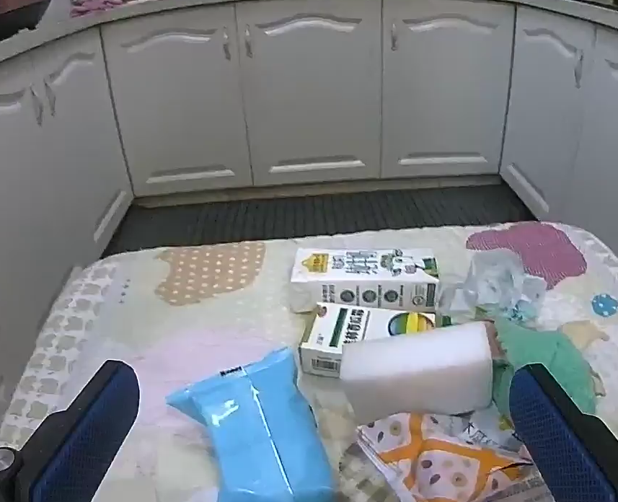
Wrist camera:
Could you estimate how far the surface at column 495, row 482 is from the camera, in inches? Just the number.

7.0

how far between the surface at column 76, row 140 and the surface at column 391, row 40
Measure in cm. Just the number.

100.5

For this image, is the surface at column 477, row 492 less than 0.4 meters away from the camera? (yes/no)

Yes.

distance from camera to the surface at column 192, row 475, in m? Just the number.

0.251

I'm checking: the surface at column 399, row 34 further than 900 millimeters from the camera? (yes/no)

Yes.

